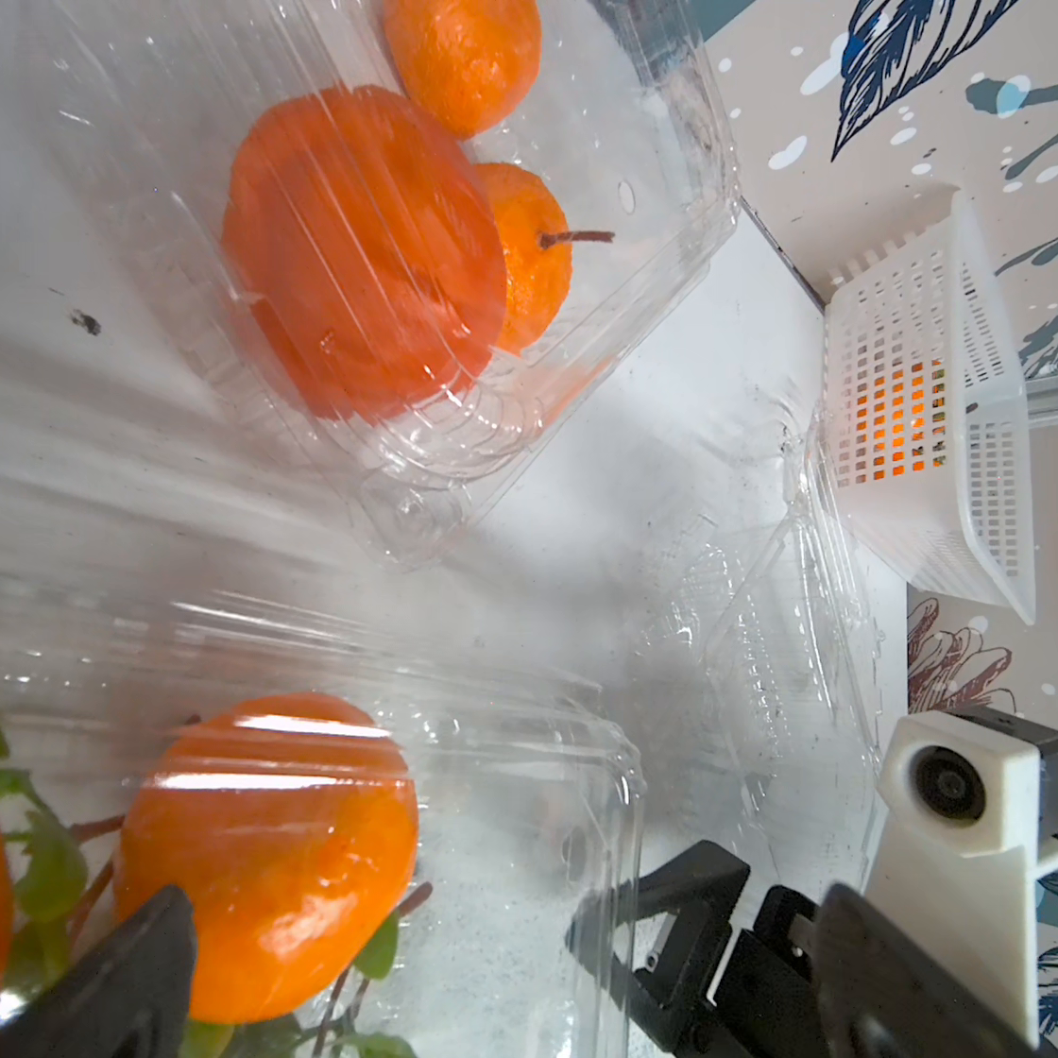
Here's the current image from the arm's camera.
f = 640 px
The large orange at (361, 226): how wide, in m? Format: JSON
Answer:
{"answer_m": 0.06}
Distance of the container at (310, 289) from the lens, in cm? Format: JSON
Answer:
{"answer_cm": 15}
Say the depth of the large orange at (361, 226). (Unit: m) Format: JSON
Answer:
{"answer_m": 0.15}
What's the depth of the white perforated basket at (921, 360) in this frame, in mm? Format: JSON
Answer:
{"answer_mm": 471}
